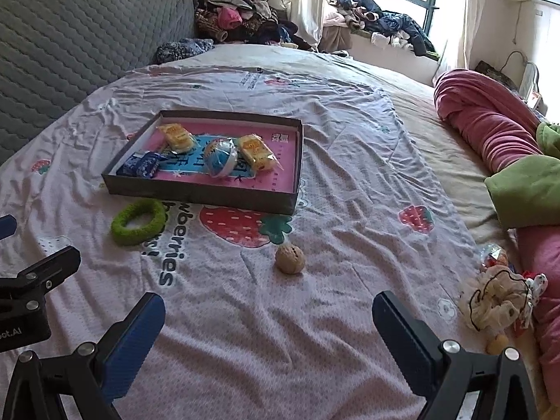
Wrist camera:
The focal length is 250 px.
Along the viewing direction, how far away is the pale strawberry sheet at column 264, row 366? approx. 18.9 cm
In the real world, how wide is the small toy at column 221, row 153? approx. 4.7 cm
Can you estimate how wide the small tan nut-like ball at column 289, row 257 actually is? approx. 3.1 cm
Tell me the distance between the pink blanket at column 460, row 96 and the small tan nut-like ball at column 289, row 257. approx. 79.6 cm
